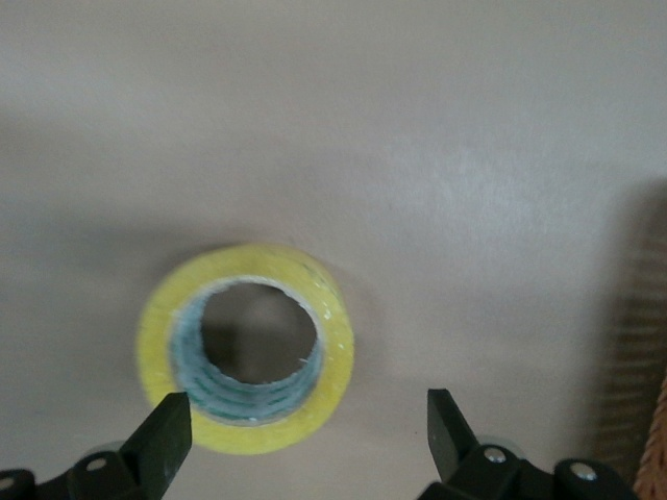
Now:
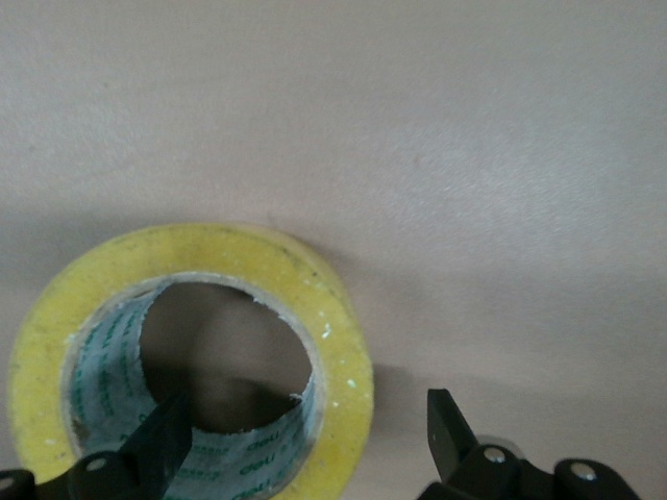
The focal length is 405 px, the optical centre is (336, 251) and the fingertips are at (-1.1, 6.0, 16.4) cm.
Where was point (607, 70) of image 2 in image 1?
[520, 150]
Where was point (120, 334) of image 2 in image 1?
[197, 312]
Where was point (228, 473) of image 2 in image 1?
[260, 404]
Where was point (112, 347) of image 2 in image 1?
[191, 318]
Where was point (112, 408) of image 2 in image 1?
[187, 360]
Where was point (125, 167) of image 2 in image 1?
[197, 200]
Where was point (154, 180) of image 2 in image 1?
[216, 210]
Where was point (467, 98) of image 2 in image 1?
[424, 166]
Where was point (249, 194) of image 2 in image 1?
[278, 223]
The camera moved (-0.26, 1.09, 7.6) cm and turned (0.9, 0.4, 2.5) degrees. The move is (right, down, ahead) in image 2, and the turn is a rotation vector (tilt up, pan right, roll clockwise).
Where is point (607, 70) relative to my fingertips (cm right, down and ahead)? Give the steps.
Same point in image 1: (520, 150)
Lens distortion: small
Without the rotation = (520, 150) rotated by (-0.9, -0.4, -2.5) degrees = (511, 149)
Shift in x = 511 - 607 = -96 px
Pixels from centre = 511 - 336 = 175 px
Depth = (focal length * move right - pixels from centre * move ahead) / shift = (405 * (-0.26) - 175 * 7.6) / (-96) = (-105.3 - 1330) / (-96) = -1435.3 / (-96) = 15.0 cm
Right of the camera ~ 10.2 cm
Down from the camera ~ -6.8 cm
Offset = (right, down, depth) - fingertips = (10.2, -6.8, 15.0) - (-1.1, 6.0, 16.4) = (11.3, -12.8, -1.4) cm
Between the fingers? no
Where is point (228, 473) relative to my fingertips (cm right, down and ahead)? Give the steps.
Same point in image 1: (260, 404)
Lens distortion: small
Without the rotation = (260, 404) rotated by (-0.9, -0.4, -2.5) degrees = (264, 415)
Shift in y = 415 - 473 = -58 px
Pixels from centre = 415 - 251 = 164 px
Depth = (focal length * move down - pixels from centre * move ahead) / shift = (405 * 1.09 - 164 * 7.6) / (-58) = (441.45 - 1246.4) / (-58) = -804.95 / (-58) = 13.9 cm
Right of the camera = (x - centre x) * depth / focal length = (228 - 336) * 13.9 / 405 = -3.7 cm
Down from the camera = (y - centre y) * depth / focal length = (473 - 251) * 13.9 / 405 = 7.6 cm
Offset = (right, down, depth) - fingertips = (-3.7, 7.6, 13.9) - (-1.1, 6.0, 16.4) = (-2.6, 1.6, -2.5) cm
Between the fingers? maybe
